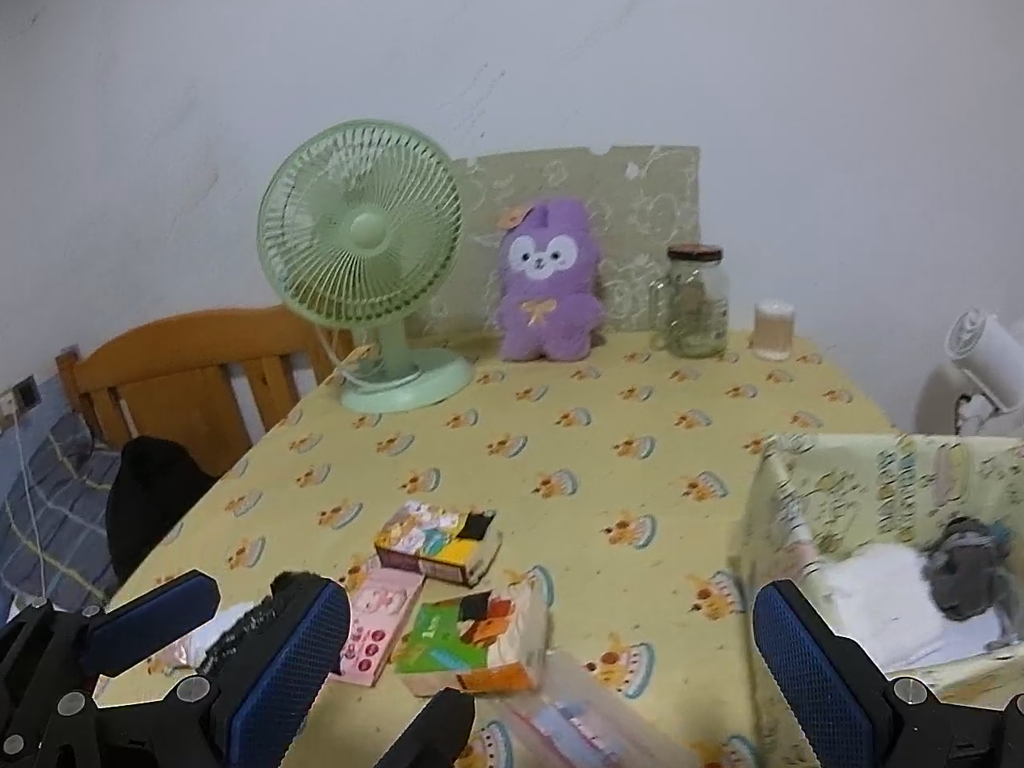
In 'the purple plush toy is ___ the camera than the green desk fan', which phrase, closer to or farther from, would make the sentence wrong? Closer to
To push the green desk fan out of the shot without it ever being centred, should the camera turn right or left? Right
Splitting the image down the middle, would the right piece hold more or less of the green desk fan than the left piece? Less
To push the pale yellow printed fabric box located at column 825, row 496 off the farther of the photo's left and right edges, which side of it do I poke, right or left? Right
